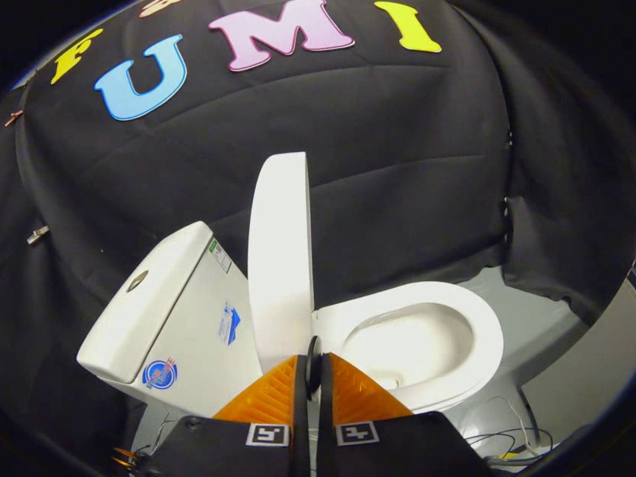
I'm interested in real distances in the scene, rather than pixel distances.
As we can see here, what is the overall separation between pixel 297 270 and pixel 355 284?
82.2 centimetres

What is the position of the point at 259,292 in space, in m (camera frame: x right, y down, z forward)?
(-0.033, 0.035, 0.134)

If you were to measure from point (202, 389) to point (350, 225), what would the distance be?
2.166 ft

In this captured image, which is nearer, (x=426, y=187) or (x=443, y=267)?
(x=426, y=187)

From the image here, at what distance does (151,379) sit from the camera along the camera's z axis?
7.17 inches

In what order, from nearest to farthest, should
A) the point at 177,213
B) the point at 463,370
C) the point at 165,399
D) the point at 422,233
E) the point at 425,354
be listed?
the point at 165,399 → the point at 463,370 → the point at 425,354 → the point at 177,213 → the point at 422,233

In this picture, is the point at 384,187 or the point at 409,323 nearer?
the point at 409,323

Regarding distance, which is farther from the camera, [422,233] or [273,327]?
[422,233]

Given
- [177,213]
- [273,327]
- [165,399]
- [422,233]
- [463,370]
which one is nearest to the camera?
[273,327]

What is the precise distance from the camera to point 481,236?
0.903m

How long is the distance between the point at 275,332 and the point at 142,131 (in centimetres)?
71.6

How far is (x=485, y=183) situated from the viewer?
76.9 cm

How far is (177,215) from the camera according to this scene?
25.75 inches

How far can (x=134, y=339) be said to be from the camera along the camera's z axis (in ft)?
0.638

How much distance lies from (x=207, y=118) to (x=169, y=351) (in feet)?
2.003

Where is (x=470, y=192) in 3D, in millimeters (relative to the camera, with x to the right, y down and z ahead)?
(577, -209, 780)

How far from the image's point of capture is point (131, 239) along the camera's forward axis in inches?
25.99

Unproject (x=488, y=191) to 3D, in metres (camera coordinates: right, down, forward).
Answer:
(0.682, -0.231, 0.789)

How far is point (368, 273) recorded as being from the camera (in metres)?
0.905

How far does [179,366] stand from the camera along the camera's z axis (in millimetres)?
238

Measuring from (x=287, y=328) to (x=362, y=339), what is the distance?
0.504 metres

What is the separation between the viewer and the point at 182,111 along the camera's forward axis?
0.489 m

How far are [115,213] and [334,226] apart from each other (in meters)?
0.740
